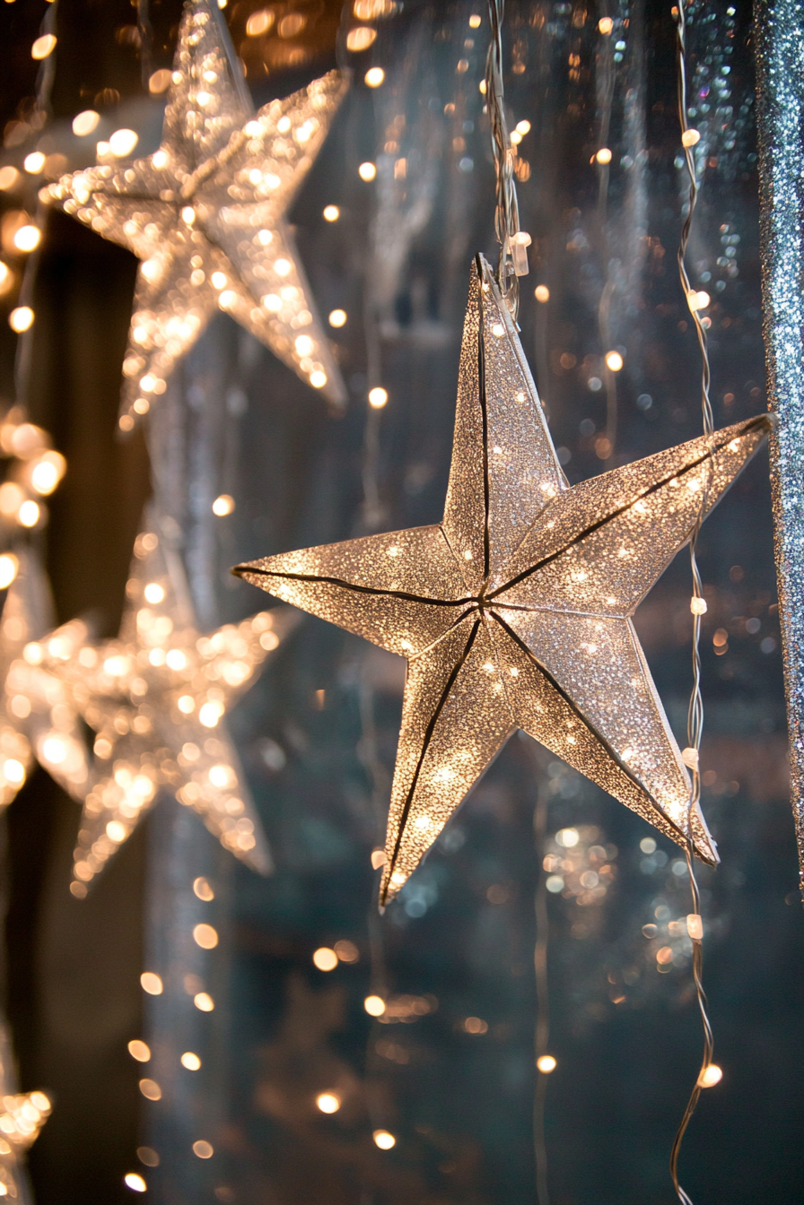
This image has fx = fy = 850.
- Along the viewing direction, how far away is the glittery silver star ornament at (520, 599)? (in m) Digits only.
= 0.448
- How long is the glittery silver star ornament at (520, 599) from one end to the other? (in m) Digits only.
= 0.340
